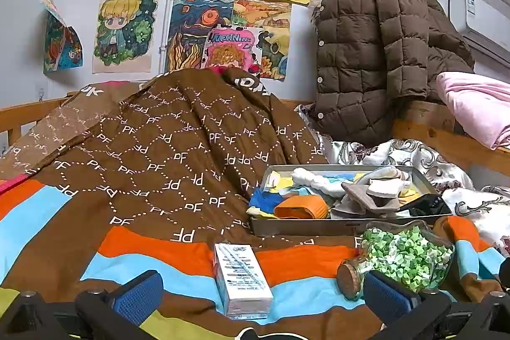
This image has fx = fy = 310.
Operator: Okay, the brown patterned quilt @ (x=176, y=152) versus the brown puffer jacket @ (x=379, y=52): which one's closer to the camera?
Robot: The brown patterned quilt
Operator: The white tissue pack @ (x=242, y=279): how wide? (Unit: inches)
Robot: About 2.3 in
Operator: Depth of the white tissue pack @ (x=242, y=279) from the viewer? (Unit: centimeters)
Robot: About 37.0 cm
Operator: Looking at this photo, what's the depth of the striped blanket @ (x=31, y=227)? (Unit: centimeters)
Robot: About 29.2 cm
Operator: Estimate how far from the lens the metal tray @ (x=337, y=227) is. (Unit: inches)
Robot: About 19.9 in
